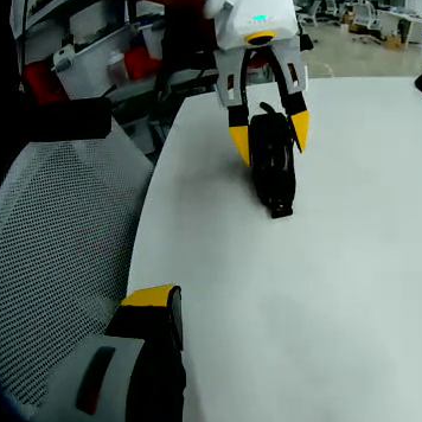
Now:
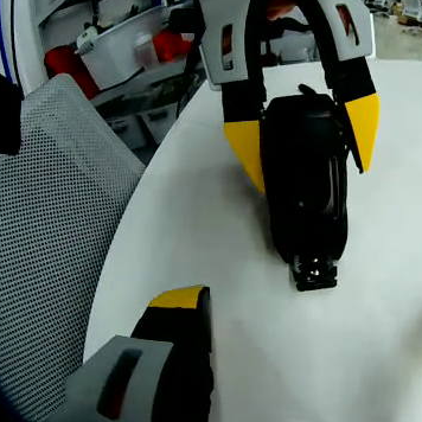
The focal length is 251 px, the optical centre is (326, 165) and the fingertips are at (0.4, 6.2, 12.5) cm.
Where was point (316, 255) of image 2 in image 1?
[280, 197]
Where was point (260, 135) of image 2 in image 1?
[248, 134]
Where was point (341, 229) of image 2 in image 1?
[292, 181]
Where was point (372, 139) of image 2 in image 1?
[306, 134]
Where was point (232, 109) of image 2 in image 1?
[233, 120]
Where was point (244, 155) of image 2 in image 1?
[239, 144]
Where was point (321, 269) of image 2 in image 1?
[284, 205]
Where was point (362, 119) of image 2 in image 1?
[300, 124]
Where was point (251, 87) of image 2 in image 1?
[243, 107]
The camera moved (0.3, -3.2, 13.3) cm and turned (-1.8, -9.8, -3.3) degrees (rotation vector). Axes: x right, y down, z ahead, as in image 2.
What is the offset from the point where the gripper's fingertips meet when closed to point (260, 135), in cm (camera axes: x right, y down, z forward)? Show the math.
Same point in image 1: (248, 134)
Lens distortion: small
Corrected for the turn = (248, 134) rotated by (1.8, 9.8, 3.3) degrees = (295, 124)
Parallax in x = 295 - 260 = 35 px
Pixels from centre = 295 - 326 = -31 px
Depth = (focal length × move right - pixels from centre × move ahead) / parallax = (251 × 0.3 - (-31) × 13.3) / 35 = (75.3 - (-412.3)) / 35 = 487.6 / 35 = 13.9 cm
Right of the camera ≈ -3.8 cm
Down from the camera ≈ -1.7 cm
Offset = (right, down, depth) - fingertips = (-3.8, -1.7, 13.9) - (0.4, 6.2, 12.5) = (-4.2, -7.9, 1.4) cm
Between the fingers? no
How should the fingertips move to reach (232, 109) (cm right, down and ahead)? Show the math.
Same point in image 1: (233, 120)
Lens distortion: small
Corrected for the turn = (233, 120) rotated by (1.8, 9.8, 3.3) degrees = (282, 110)
Parallax in x = 282 - 232 = 50 px
Pixels from centre = 282 - 326 = -44 px
Depth = (focal length × move right - pixels from centre × move ahead) / parallax = (251 × 0.3 - (-44) × 13.3) / 50 = (75.3 - (-585.2)) / 50 = 660.5 / 50 = 13.2 cm
Right of the camera ≈ -5.2 cm
Down from the camera ≈ -3.2 cm
Offset = (right, down, depth) - fingertips = (-5.2, -3.2, 13.2) - (0.4, 6.2, 12.5) = (-5.6, -9.4, 0.7) cm
Between the fingers? no
